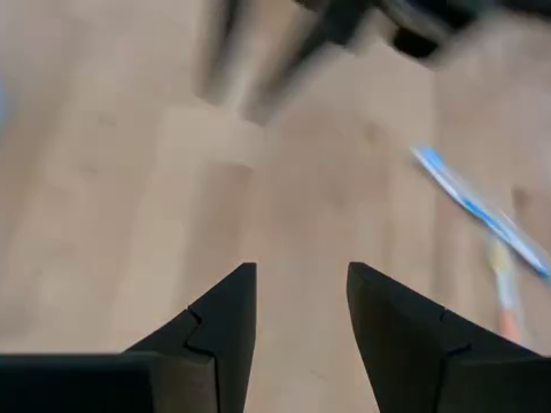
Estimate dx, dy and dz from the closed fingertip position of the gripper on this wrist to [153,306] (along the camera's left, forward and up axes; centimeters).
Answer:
(11.0, 20.0, -6.4)

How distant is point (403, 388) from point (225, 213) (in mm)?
281

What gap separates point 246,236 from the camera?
1.116 ft

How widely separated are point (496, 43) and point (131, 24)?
43.0 cm

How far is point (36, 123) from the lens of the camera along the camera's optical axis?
13.28 inches

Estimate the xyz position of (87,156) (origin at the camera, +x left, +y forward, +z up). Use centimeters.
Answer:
(17.3, 33.7, 4.6)

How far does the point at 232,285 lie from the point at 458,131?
1.319ft

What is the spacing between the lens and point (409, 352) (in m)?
0.070

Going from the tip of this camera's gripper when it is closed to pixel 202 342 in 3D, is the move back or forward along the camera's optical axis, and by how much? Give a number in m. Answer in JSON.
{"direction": "back", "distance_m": 0.048}

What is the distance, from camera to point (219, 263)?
329 mm

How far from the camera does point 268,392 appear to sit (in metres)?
0.305

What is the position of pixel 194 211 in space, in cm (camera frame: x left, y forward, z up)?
(7.4, 33.9, -0.5)

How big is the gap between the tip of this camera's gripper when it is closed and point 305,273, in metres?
0.234

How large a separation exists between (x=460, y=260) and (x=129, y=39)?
0.403 metres

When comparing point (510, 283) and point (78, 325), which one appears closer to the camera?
point (78, 325)

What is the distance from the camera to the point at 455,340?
2.49 inches

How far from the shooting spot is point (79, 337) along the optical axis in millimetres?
293

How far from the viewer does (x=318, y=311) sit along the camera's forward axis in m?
0.332

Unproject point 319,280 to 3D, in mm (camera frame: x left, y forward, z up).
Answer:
(-40, 340, -68)

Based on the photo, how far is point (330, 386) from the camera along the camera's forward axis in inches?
12.38

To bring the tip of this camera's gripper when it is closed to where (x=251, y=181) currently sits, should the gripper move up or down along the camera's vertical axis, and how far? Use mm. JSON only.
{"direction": "up", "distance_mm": 44}

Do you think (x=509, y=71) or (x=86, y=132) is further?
(x=509, y=71)

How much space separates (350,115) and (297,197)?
112mm

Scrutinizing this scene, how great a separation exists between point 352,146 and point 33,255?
312mm

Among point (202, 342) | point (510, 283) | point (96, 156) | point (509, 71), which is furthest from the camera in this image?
point (509, 71)

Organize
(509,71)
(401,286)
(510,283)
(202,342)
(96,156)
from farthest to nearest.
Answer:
1. (509,71)
2. (510,283)
3. (96,156)
4. (401,286)
5. (202,342)

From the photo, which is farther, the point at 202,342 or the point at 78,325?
the point at 78,325
